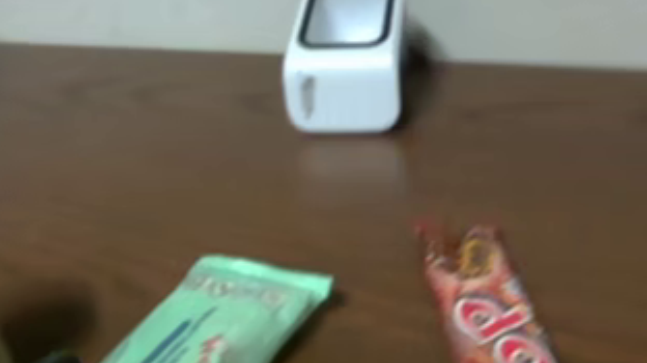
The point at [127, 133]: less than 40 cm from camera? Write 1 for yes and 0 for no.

0

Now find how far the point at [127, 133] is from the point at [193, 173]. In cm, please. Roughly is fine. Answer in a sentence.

As the crow flies, the point at [193, 173] to the point at [127, 133] is 11 cm.

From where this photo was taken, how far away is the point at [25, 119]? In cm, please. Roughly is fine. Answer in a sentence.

From the viewpoint of this photo, the point at [25, 119] is 64 cm away.

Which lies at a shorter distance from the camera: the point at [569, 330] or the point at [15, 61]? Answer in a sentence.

For the point at [569, 330] versus the point at [15, 61], closer to the camera is the point at [569, 330].

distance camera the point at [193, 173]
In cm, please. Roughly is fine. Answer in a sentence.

In this image, the depth of the point at [193, 173] is roughly 51 cm.

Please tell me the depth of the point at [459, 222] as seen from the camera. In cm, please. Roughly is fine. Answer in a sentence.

The distance between the lens and the point at [459, 222] is 41 cm.

